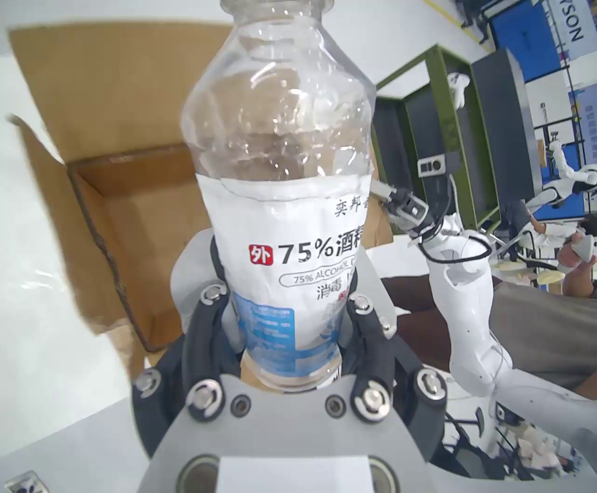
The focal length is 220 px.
Check which of the spot at pixel (160, 164) and the spot at pixel (360, 22) is farther from the camera.
Answer:
The spot at pixel (360, 22)
Need depth of the spot at pixel (209, 120) from the camera. Measure in m.
Answer:
0.063 m
the depth at the spot at pixel (169, 163), in m?
Answer:
0.306 m
Looking at this photo, what's the depth of the spot at pixel (350, 78), in m?
Answer:
0.063 m
Estimate depth: the spot at pixel (173, 256). Measure in m.
Answer:
0.412 m
What's the distance to the spot at pixel (277, 259) from the camera position, in m?
Answer:
0.071 m
How far is it from the spot at pixel (173, 256) over to the spot at pixel (350, 78), in m?
Answer:
0.426 m
